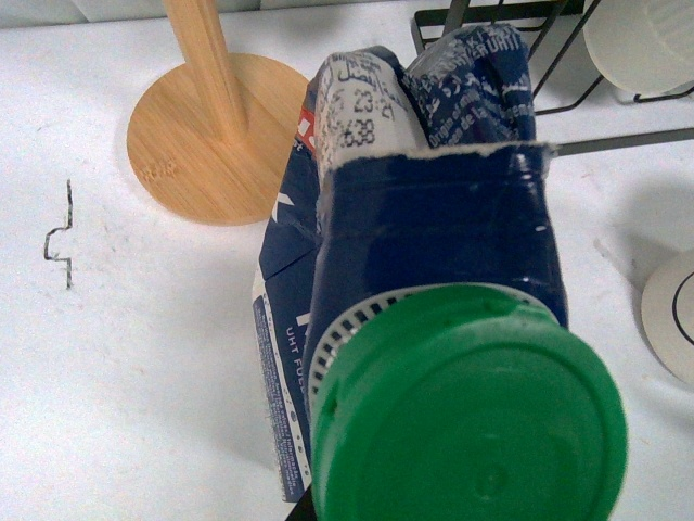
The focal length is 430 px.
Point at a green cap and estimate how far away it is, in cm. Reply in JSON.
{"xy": [463, 407], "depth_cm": 5.3}
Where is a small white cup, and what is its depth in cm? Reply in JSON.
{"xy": [640, 40], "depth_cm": 20.7}
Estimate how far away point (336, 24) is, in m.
0.32
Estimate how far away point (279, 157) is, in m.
0.27
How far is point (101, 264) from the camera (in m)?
0.25
